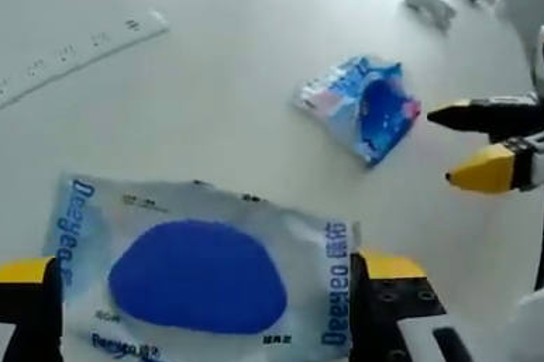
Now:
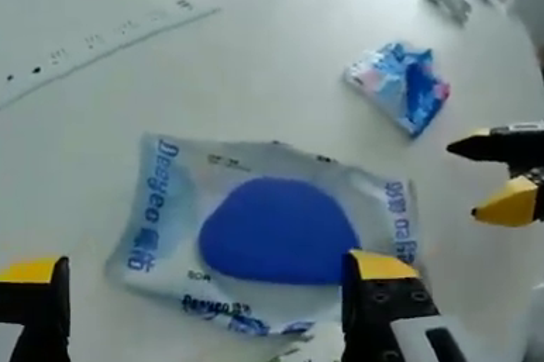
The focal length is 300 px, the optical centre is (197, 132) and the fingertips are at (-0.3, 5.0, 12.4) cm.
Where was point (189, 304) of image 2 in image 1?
[98, 342]
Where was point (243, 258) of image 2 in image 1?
[154, 302]
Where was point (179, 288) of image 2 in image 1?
[88, 326]
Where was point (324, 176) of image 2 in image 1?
[252, 218]
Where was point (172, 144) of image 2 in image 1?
[87, 184]
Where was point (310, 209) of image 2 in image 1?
[232, 254]
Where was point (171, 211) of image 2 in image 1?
[83, 252]
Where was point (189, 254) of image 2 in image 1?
[99, 295]
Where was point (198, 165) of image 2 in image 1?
[111, 206]
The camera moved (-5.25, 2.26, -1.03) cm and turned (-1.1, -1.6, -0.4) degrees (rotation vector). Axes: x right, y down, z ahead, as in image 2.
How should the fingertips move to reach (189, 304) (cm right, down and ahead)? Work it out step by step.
Same point in image 1: (98, 342)
Lens distortion: too large to triangulate
Depth by eye ≈ 15.7 cm
Right of the camera ≈ -0.5 cm
Down from the camera ≈ 10.3 cm
From the fingertips = (right, down, depth) - fingertips = (-0.5, 10.3, 15.7) - (-0.3, 5.0, 12.4) = (-0.2, 5.3, 3.3) cm
Would closing now pinch that exact spot? no
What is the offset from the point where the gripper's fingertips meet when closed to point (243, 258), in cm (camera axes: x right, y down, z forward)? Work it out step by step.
Same point in image 1: (154, 302)
Lens distortion: too large to triangulate
Depth by eye ≈ 17.1 cm
Right of the camera ≈ 2.8 cm
Down from the camera ≈ 7.8 cm
From the fingertips = (right, down, depth) - fingertips = (2.8, 7.8, 17.1) - (-0.3, 5.0, 12.4) = (3.1, 2.8, 4.7) cm
Would closing now pinch that exact spot? no
